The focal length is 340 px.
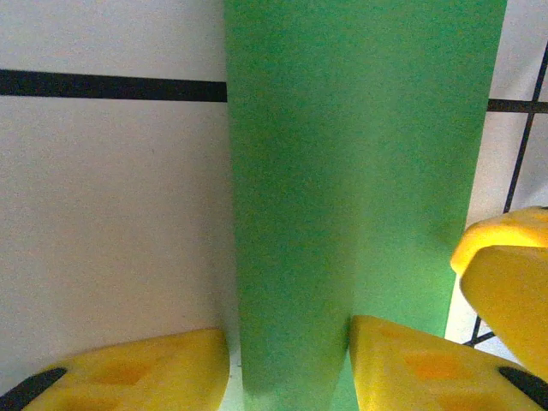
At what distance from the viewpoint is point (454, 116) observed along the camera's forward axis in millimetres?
92

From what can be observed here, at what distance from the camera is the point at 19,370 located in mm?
61

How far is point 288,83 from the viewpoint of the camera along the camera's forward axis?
0.065 metres

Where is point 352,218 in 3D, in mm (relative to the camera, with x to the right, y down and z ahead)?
(20, 3, 84)

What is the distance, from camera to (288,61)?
6.3 centimetres

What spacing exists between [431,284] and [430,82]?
0.216 feet

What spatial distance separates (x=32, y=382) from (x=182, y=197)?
42 mm

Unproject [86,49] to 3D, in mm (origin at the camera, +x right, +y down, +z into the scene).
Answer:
(-28, -24, 51)

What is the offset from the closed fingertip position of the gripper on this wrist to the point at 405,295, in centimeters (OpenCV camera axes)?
(4.1, -0.6, 1.3)

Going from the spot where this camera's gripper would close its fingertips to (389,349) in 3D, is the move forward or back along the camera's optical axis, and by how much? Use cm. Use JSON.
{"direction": "back", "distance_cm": 2.4}

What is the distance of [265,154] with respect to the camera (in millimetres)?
67

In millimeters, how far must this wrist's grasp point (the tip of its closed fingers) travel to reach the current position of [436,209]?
59

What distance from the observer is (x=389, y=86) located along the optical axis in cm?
7.8

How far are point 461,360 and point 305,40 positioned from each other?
0.069 meters

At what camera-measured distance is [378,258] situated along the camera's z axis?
0.311 ft

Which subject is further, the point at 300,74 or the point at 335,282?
the point at 335,282

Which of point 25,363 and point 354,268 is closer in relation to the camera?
point 25,363

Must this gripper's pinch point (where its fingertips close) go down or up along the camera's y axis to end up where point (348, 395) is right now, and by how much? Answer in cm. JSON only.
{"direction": "down", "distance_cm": 2.3}

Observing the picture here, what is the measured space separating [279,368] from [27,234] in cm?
6.3

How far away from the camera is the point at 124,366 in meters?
0.067

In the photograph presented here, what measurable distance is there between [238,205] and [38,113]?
0.121 feet

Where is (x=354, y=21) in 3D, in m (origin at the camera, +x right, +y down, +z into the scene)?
(0.016, -0.037, 0.067)

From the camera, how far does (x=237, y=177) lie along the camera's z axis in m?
0.067

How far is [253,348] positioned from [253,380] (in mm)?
11
